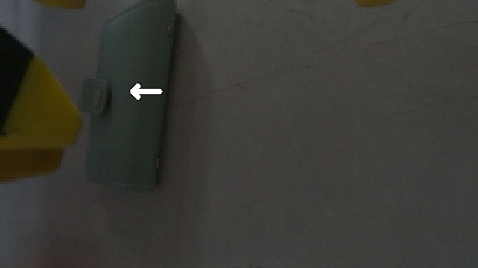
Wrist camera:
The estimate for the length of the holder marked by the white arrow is 10.5 cm.
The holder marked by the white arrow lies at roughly 21.5 cm from the camera.
